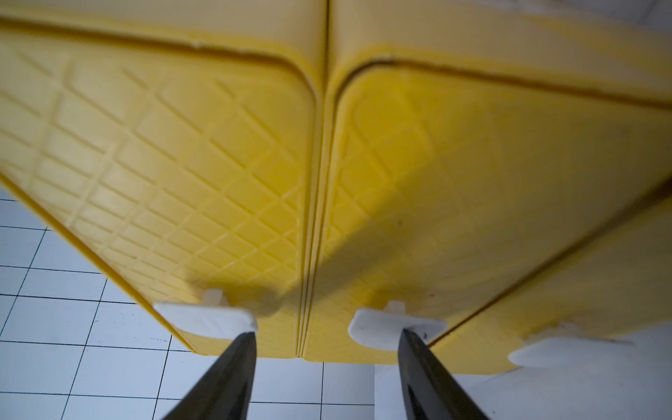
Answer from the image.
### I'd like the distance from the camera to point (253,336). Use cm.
Somewhere near 9.1 centimeters.

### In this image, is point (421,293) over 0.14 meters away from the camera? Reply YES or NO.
NO

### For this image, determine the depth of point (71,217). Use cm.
About 6.5 centimeters from the camera.

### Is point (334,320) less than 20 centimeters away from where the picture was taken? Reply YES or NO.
YES

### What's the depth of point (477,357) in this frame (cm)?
The camera is 14.3 centimeters from point (477,357).

